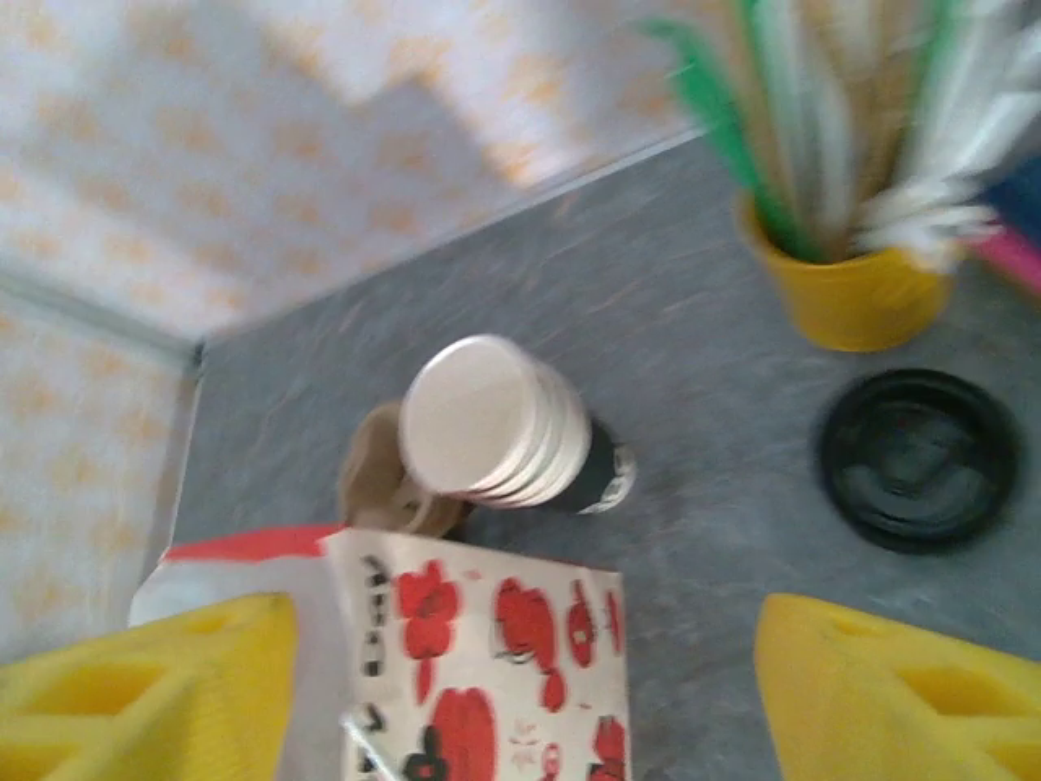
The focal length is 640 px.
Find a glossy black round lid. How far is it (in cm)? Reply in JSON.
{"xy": [919, 448], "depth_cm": 32.2}
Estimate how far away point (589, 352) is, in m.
0.515
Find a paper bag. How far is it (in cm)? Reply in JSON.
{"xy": [485, 663], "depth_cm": 28.5}
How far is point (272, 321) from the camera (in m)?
0.785
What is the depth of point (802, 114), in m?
0.320
